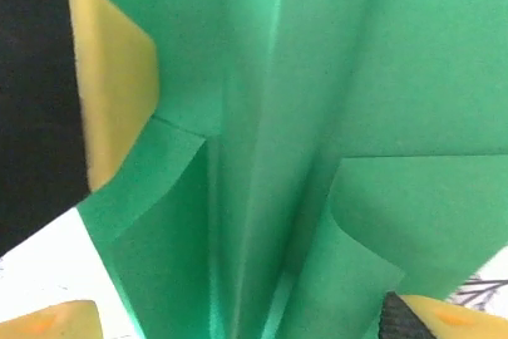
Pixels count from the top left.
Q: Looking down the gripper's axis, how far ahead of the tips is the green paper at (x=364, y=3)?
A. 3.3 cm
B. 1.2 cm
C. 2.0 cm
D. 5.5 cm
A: A
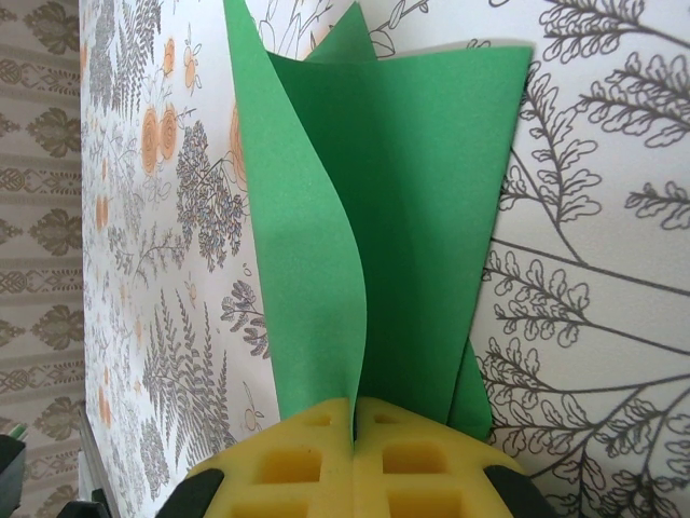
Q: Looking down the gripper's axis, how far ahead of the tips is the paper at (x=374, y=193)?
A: 1.6 cm
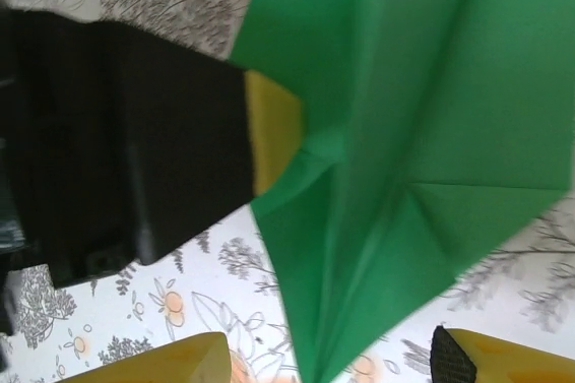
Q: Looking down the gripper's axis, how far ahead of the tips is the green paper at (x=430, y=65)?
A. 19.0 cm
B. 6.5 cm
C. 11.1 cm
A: B
